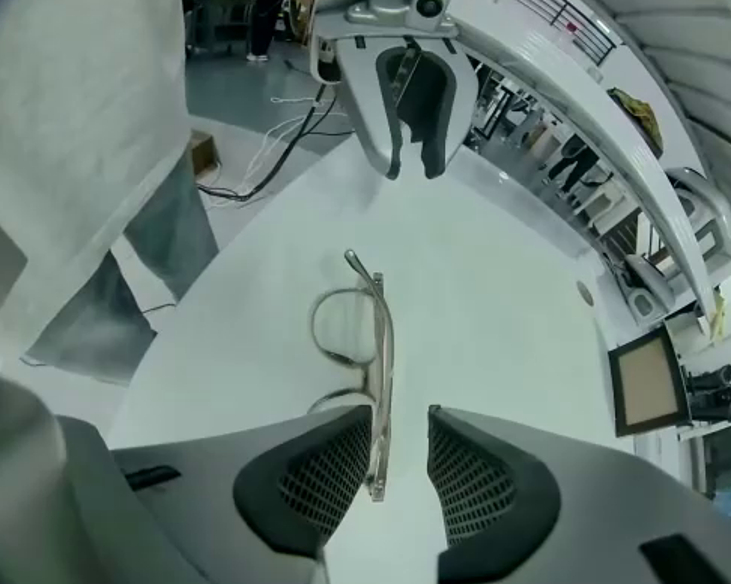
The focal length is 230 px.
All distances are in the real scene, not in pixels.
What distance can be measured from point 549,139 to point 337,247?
15.633ft

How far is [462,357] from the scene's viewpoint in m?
0.177

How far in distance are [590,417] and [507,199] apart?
2.364ft

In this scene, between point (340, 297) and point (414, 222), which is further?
point (414, 222)

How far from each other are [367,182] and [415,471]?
0.950 feet

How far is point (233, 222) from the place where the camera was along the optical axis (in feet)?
3.605

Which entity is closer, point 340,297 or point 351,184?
point 340,297

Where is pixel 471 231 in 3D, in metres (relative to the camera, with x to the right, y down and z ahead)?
(0.142, -0.084, 0.281)

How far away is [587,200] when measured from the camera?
2.132 meters

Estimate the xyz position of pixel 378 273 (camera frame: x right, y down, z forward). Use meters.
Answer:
(0.011, -0.016, 0.198)

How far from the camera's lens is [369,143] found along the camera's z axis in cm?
12.3

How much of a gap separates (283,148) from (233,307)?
1.349 metres

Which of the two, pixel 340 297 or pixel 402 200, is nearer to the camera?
pixel 340 297

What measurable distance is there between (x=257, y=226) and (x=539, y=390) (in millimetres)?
310

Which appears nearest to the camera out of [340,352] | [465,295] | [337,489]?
[337,489]

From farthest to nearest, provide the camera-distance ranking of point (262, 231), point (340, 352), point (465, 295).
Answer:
point (465, 295) → point (262, 231) → point (340, 352)

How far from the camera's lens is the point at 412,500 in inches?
4.43

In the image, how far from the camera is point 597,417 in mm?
176

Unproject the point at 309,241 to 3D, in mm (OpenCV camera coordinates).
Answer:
(-49, -43, 194)

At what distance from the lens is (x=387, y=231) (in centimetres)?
22.9

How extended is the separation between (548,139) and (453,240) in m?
4.637

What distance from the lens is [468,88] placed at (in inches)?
4.80

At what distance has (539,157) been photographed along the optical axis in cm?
297.2
